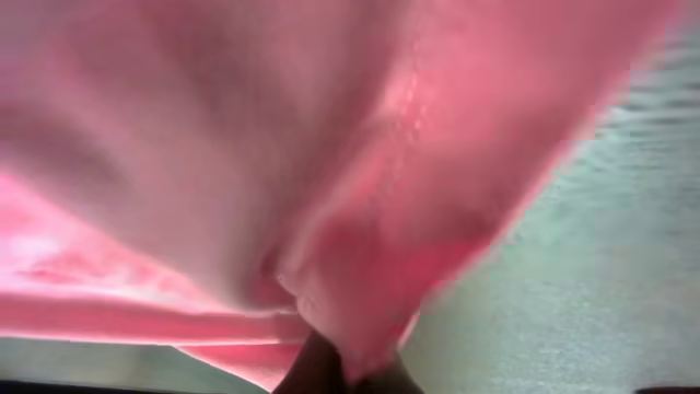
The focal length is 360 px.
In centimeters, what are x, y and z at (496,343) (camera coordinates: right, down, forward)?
(5.5, 5.4, 13.0)

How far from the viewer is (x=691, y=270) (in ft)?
0.275

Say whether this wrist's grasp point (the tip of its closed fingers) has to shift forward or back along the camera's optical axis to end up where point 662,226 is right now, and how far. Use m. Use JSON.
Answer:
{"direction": "back", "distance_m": 0.023}

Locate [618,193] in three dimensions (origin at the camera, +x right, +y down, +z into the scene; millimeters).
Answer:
(51, 0, 66)

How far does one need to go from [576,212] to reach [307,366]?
2.38 inches

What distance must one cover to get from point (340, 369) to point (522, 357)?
111mm

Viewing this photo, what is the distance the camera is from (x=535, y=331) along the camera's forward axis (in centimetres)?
12.0

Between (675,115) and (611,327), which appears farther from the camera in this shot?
(611,327)

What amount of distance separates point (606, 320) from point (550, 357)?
0.129ft

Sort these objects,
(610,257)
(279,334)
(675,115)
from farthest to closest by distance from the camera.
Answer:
(279,334)
(610,257)
(675,115)

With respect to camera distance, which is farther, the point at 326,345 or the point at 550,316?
the point at 550,316

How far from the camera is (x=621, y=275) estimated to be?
3.48 inches

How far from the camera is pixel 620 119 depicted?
5.2 cm

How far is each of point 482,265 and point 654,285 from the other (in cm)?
4.7

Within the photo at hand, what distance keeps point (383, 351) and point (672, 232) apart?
0.214 ft

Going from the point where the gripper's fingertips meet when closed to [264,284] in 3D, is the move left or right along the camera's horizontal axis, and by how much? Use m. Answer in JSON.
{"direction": "left", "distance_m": 0.022}

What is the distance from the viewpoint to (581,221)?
7.3cm

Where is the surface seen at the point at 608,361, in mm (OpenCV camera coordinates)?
(104, 66, 139)

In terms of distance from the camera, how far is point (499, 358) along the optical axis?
14.3cm

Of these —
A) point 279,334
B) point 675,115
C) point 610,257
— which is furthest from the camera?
point 279,334

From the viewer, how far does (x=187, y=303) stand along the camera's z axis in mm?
103

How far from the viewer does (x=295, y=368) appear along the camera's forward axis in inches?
2.45

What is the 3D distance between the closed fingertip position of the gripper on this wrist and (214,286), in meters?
0.037

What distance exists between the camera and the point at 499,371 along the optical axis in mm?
158

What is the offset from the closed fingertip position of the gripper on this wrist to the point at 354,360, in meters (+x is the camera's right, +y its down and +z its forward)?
(0.002, -0.004, -0.029)

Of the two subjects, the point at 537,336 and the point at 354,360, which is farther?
the point at 537,336

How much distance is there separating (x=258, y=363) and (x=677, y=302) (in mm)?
122
